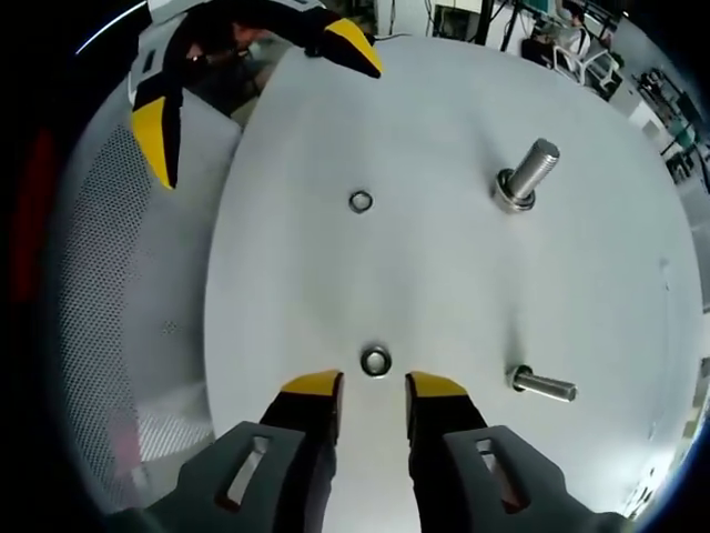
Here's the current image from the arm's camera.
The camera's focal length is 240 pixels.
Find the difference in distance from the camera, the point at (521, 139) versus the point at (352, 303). approximately 1.1 inches
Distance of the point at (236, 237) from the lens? approximately 6.7 inches
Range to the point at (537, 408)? approximately 4.6 inches
